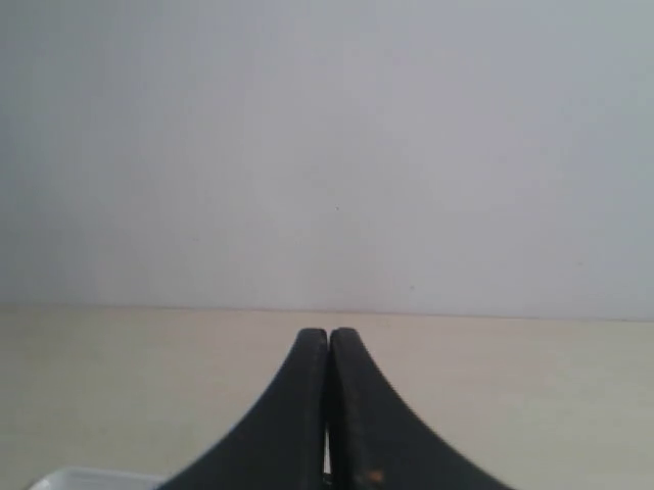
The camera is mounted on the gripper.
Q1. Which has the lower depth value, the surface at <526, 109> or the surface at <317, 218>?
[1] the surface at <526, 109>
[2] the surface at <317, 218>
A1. [1]

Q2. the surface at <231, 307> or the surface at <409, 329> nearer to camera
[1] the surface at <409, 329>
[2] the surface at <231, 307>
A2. [1]

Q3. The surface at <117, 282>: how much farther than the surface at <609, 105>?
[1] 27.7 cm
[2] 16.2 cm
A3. [1]

